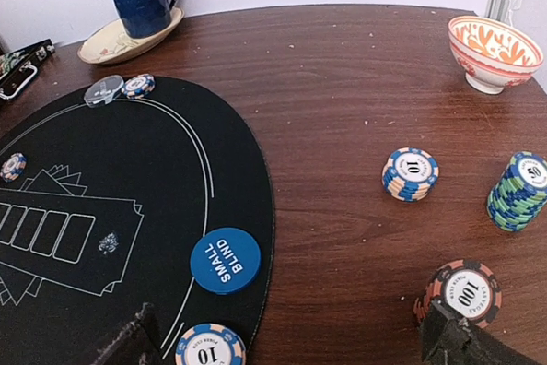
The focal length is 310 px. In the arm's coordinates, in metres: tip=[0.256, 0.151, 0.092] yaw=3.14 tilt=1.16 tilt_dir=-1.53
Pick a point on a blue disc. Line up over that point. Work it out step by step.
Blue disc: at (226, 259)
Going straight down, the gripper lands at: (310, 357)
Gap right in the picture ≈ -0.053 m
Gap up in the picture ≈ 0.064 m
Picture right, in the arm's axes = (cos(yaw), sin(yaw)) = (cos(3.14), sin(3.14)) = (-1.000, 0.002)
Picture up, in the arm's axes = (-sin(yaw), cos(yaw)) = (-0.002, -1.000)
Move = gap right × picture right + gap up × picture up = -0.053 × (-1.000, 0.002) + 0.064 × (-0.002, -1.000) = (0.053, -0.064) m
New position = tip + move = (0.256, 0.151) + (0.053, -0.064) = (0.309, 0.087) m
Distance to move = √(0.053² + (-0.064)²) = 0.083 m
Already lined up (within 0.02 m)? 0.083 ≥ 0.02, so no
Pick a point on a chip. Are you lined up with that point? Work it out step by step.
Chip: at (209, 357)
Going straight down, the gripper lands at: (310, 357)
Gap right in the picture ≈ -0.056 m
Gap up in the picture ≈ -0.003 m
Picture right, in the arm's axes = (cos(yaw), sin(yaw)) = (cos(3.14), sin(3.14)) = (-1.000, 0.002)
Picture up, in the arm's axes = (-sin(yaw), cos(yaw)) = (-0.002, -1.000)
Move = gap right × picture right + gap up × picture up = -0.056 × (-1.000, 0.002) + (-0.003) × (-0.002, -1.000) = (0.056, 0.003) m
New position = tip + move = (0.256, 0.151) + (0.056, 0.003) = (0.312, 0.154) m
Distance to move = √(0.056² + 0.003²) = 0.056 m
Lined up (within 0.02 m)? 0.056 ≥ 0.02, so no
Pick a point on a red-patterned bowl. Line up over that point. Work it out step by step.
Red-patterned bowl: at (483, 45)
Going straight down, the gripper lands at: (310, 357)
Gap right in the picture ≈ 0.235 m
Gap up in the picture ≈ 0.294 m
Picture right, in the arm's axes = (cos(yaw), sin(yaw)) = (cos(3.14), sin(3.14)) = (-1.000, 0.002)
Picture up, in the arm's axes = (-sin(yaw), cos(yaw)) = (-0.002, -1.000)
Move = gap right × picture right + gap up × picture up = 0.235 × (-1.000, 0.002) + 0.294 × (-0.002, -1.000) = (-0.236, -0.294) m
New position = tip + move = (0.256, 0.151) + (-0.236, -0.294) = (0.020, -0.143) m
Distance to move = √((-0.236)² + (-0.294)²) = 0.377 m
Already lined up (within 0.02 m)? 0.377 ≥ 0.02, so no
